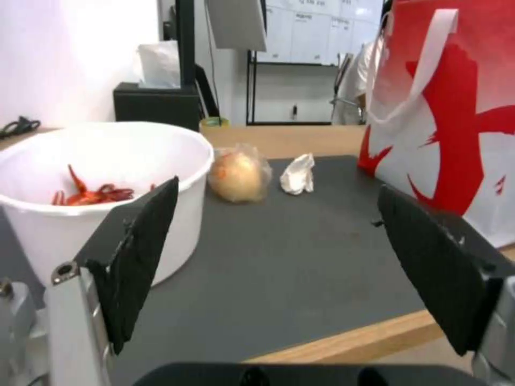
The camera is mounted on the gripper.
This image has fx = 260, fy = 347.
the white tissue at [298, 176] span across	5.7 centimetres.
farther from viewpoint the white tissue at [298, 176] vs the white bowl	The white tissue.
the bag at [439, 141] distance to camera	38.4 centimetres.
